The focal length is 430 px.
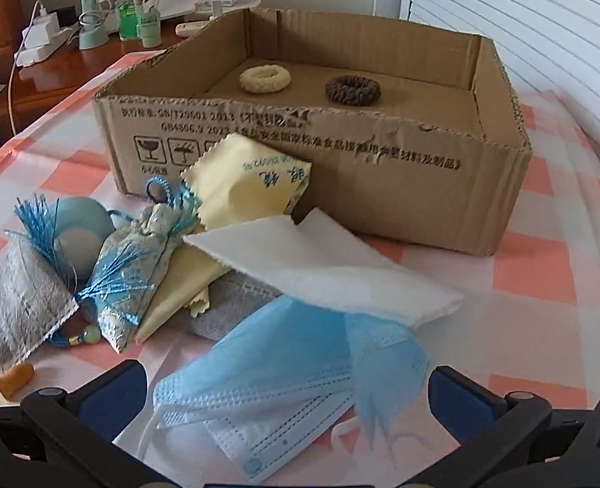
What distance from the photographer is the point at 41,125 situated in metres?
0.369

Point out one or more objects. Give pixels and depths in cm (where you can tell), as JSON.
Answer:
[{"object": "grey pouch", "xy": [18, 300], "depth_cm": 19.7}, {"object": "white cloth", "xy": [333, 267]}, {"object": "cream scrunchie", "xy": [265, 79], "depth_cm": 37.1}, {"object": "brown scrunchie", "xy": [353, 89], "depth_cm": 35.7}, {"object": "cardboard box", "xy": [304, 155], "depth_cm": 23.3}, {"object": "yellow cloth", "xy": [245, 182], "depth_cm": 21.1}]

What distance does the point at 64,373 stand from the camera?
0.634ft

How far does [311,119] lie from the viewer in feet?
0.710

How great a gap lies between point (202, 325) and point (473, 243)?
15.7 cm

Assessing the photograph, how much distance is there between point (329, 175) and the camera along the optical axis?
0.237 meters

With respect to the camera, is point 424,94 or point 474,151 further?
point 424,94

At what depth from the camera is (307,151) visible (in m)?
0.230

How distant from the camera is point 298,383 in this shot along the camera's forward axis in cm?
17.5

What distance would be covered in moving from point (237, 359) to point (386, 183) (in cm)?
12.1

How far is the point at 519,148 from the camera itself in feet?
0.690

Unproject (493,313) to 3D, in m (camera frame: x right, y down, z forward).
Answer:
(0.106, 0.037, 0.222)

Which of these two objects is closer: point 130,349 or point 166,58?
point 130,349

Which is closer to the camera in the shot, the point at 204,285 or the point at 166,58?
the point at 204,285

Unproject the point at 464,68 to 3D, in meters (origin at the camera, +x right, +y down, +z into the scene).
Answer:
(0.167, -0.179, 0.400)

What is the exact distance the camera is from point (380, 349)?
12.4cm

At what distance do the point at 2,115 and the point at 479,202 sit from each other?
2.341ft

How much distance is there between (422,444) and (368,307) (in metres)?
0.083
